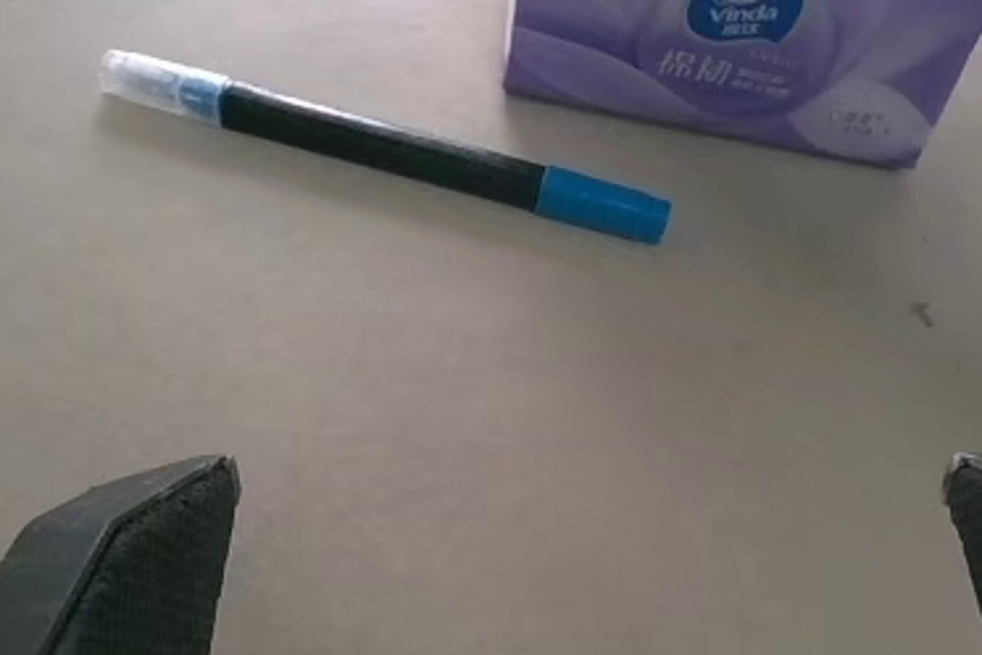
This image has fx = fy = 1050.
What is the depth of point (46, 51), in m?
0.24
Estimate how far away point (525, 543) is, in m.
0.18
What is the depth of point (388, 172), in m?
0.23
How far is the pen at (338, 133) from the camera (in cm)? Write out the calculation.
Actual size ≈ 13.2 cm
Edge pixels: (100, 67), (663, 223)
Apparent size = √((663 - 100)² + (223 - 67)²) = 584 px
Depth = focal length · actual size / apparent size = 1050 · 13.2 / 584 = 23.7 cm
